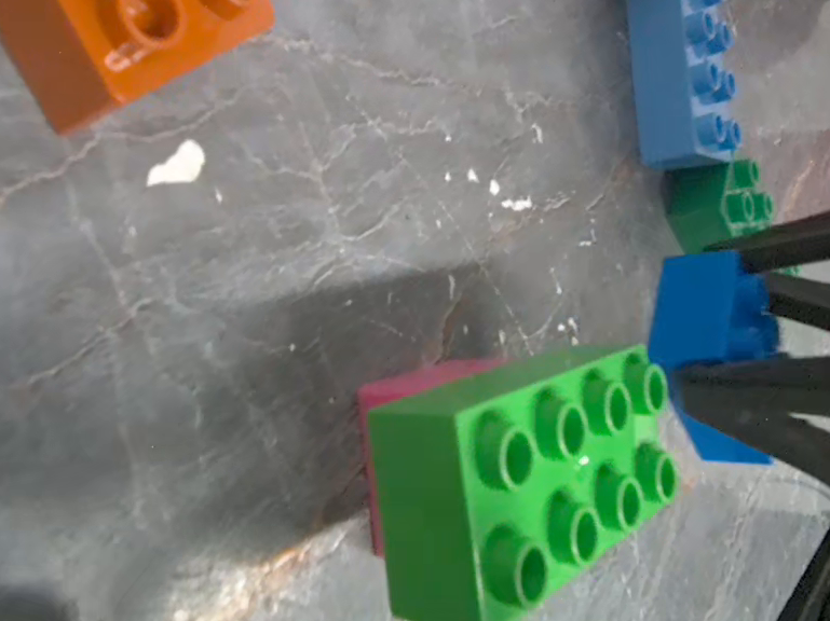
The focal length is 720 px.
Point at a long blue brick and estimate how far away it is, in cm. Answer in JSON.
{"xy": [681, 32], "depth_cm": 23.5}
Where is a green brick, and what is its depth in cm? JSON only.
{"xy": [724, 207], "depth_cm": 24.6}
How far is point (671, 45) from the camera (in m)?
0.237
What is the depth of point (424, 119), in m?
0.165
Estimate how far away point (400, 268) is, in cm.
15.4
